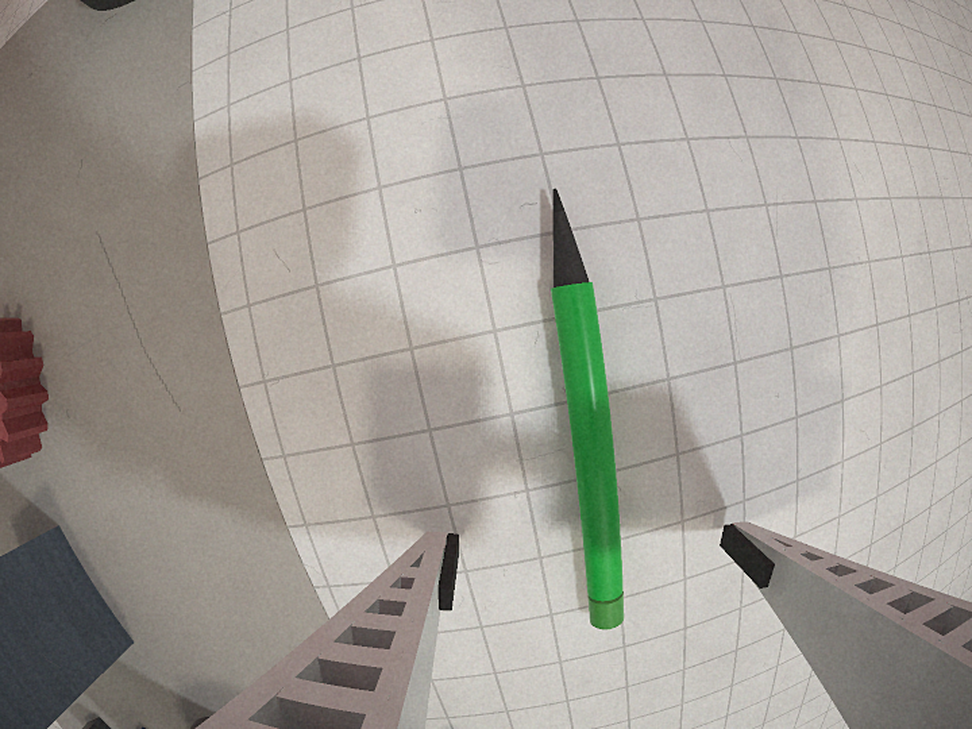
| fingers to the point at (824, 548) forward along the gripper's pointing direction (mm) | 6 |
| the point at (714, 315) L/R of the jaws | right |
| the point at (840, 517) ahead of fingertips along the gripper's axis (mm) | 7 |
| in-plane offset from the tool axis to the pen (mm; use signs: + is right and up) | -5, 28 |
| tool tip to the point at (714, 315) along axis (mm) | 7 |
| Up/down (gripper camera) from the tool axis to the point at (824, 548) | down |
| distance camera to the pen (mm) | 86 |
